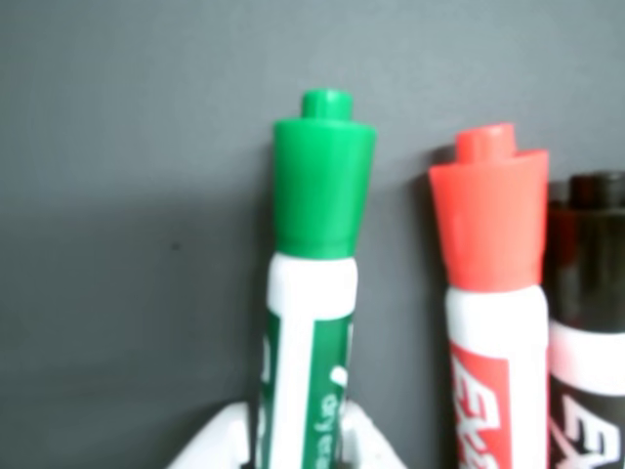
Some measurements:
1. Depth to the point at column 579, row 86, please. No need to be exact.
0.07 meters
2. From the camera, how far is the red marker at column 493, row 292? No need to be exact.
0.06 meters
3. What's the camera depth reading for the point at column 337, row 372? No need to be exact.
0.06 meters
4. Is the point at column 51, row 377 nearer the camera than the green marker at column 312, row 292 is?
no
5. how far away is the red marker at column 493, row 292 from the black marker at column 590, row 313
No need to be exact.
0.02 meters
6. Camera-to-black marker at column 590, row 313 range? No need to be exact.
0.06 meters
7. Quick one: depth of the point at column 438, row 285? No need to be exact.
0.08 meters
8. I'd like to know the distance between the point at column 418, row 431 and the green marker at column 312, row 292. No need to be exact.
0.06 meters
